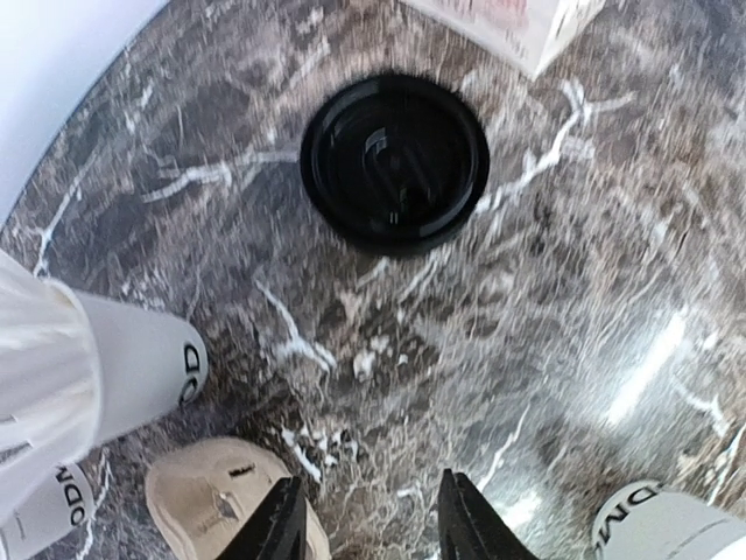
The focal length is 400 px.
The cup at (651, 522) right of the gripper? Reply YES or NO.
YES

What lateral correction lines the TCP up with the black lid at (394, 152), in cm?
right: 1.2

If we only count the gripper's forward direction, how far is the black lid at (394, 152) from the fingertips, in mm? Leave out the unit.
140

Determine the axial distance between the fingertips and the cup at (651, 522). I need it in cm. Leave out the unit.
1.5

